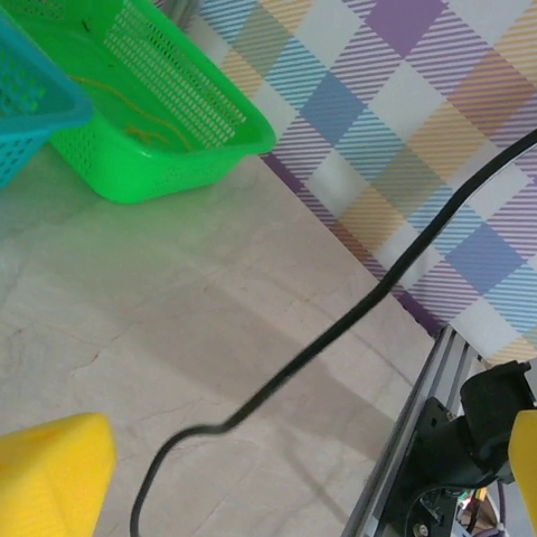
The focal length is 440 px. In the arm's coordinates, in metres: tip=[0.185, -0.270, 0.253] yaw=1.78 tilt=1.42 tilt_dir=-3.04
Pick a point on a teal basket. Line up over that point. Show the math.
Teal basket: pixel (15, 97)
Going straight down, the gripper lands: below the image
Offset right in the image ≈ -0.186 m
Offset up in the image ≈ 0.319 m
Image right, in the arm's axes = (cos(yaw), sin(yaw)) = (cos(1.78), sin(1.78)) = (-0.208, 0.978)
Image up, in the arm's axes = (-sin(yaw), cos(yaw)) = (-0.978, -0.208)
Move = offset right * image right + offset up * image up = -0.186 * (-0.208, 0.978) + 0.319 * (-0.978, -0.208) = (-0.273, -0.248) m
New position = tip + move = (0.185, -0.270) + (-0.273, -0.248) = (-0.088, -0.518) m
Distance to move = sqrt((-0.273)^2 + (-0.248)^2) = 0.369 m
Lined up to begin with (within 0.02 m)? 0.369 >= 0.02, so no
